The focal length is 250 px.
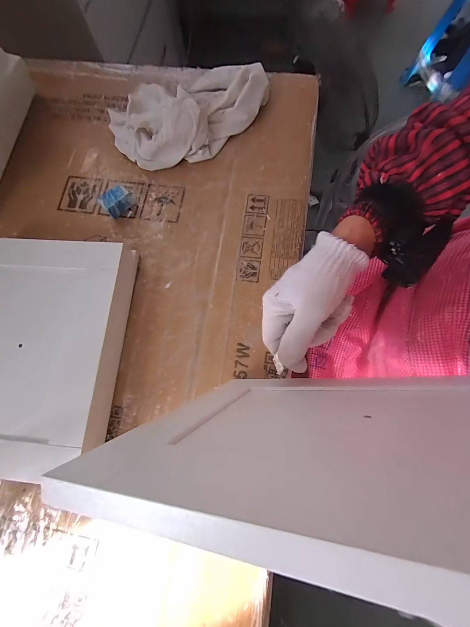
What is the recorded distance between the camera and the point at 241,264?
359 mm

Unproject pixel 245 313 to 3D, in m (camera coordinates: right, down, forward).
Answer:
(0.014, 0.000, 0.340)

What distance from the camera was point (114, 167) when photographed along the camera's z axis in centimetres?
40.4

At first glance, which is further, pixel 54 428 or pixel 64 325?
pixel 64 325

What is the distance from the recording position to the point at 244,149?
405mm

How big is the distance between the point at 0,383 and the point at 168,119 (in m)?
0.41

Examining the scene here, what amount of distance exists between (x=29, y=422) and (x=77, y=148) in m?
0.42

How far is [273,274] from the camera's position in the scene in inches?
13.81

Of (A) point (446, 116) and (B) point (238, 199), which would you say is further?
(B) point (238, 199)

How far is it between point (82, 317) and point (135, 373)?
3.88 inches

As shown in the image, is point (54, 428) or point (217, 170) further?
point (217, 170)

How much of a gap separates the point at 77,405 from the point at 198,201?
0.32 metres

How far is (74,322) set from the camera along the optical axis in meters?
0.32

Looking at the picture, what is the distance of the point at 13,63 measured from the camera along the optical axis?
381mm

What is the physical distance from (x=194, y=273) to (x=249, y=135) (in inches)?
10.03

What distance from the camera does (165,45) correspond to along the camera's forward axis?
1229 mm

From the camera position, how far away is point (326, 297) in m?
0.23

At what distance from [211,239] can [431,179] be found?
25.6cm

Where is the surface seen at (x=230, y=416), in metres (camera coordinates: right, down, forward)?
(-0.004, 0.082, 0.200)

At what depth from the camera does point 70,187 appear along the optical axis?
39.8 centimetres

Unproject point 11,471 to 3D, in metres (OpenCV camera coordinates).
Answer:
(-0.239, 0.169, 0.269)
